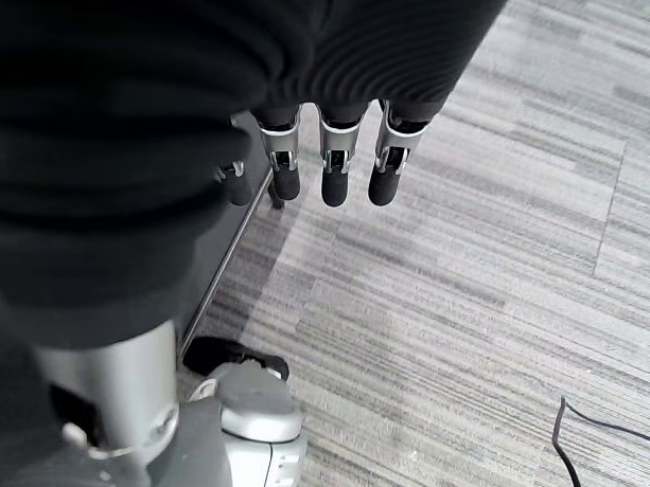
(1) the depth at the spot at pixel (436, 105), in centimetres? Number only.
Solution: 9.5
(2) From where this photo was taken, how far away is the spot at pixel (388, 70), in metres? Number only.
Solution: 0.073
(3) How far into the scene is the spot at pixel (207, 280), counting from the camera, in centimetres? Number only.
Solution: 36.1
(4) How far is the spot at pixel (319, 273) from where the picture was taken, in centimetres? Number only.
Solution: 63.3
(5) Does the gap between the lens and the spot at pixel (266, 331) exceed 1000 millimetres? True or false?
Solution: false
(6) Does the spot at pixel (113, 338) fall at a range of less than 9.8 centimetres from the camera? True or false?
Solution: true
